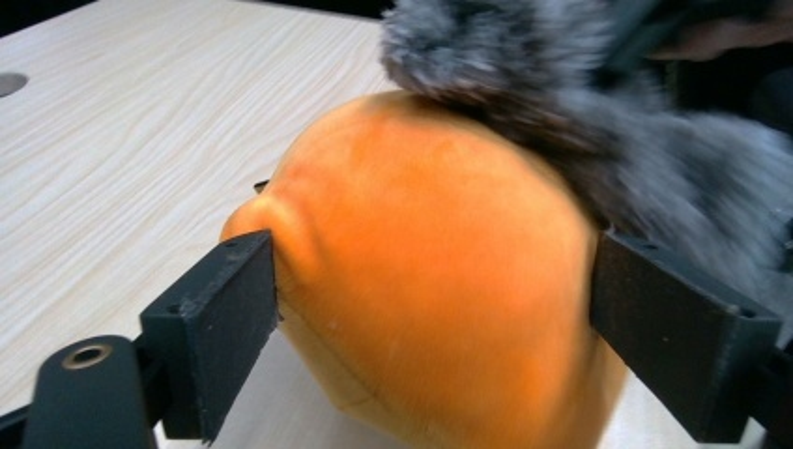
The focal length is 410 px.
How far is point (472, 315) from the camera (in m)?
0.084
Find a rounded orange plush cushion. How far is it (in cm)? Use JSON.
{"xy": [432, 231], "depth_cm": 8.6}
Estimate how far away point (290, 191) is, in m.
0.095
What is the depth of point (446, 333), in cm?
8.5
